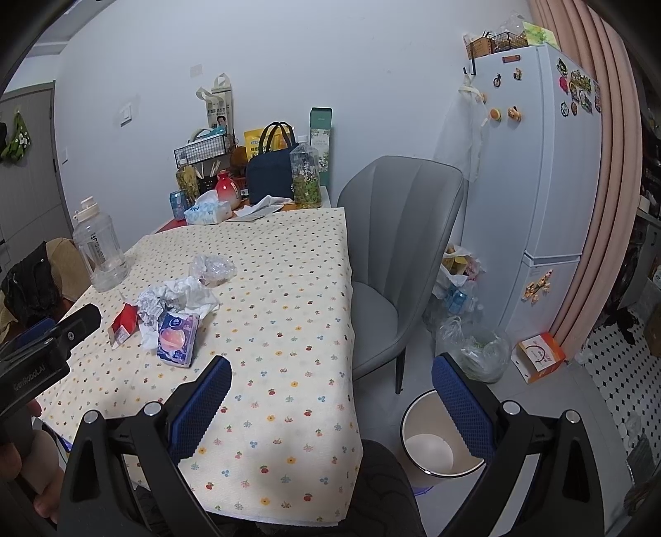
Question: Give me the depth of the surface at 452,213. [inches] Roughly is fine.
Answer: 21 in

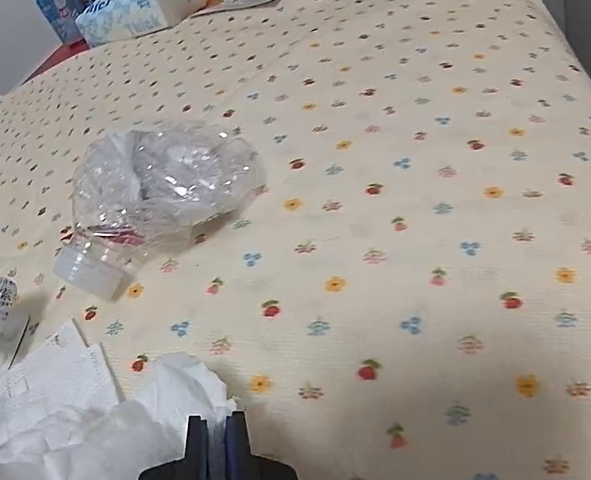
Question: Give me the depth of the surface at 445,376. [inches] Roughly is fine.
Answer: 5 in

